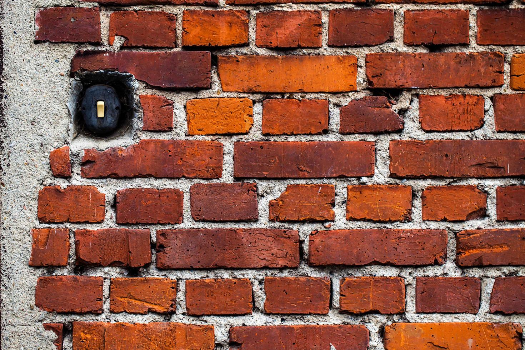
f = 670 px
From this vantage point, how far off is the dark red brick @ (226,248) in inches?
Answer: 46.7 inches.
From this vantage point, how far off is point (278,109) in inches?
Answer: 47.0 inches.
From this vantage point, how far off is point (266,140) in inches?
Answer: 47.0 inches.
From this vantage point, how far off is point (177,2) in inches?
Answer: 47.2 inches.
